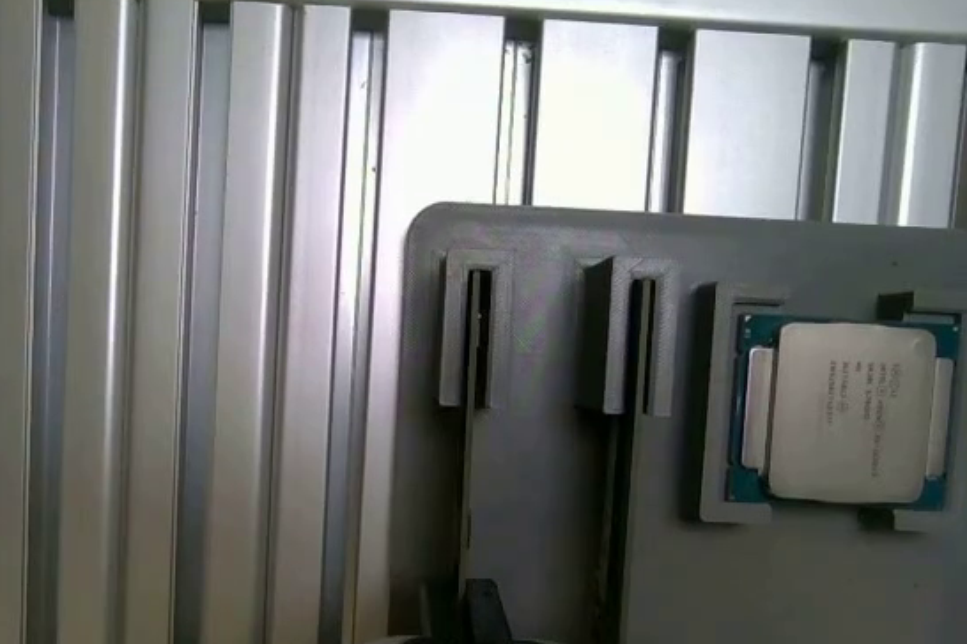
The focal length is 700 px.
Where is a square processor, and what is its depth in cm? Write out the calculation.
Pixel: (842, 404)
Edges: (736, 407), (946, 417)
Size in the image = sqrt((946 - 736)**2 + (417 - 407)**2) = 210 px
Physical size ~ 5.1 cm
Distance from the camera = focal length * physical size / size in the image = 700 * 5.1 / 210 = 17.0 cm
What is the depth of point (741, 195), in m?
0.180
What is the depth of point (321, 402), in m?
0.183
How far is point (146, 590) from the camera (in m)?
0.184
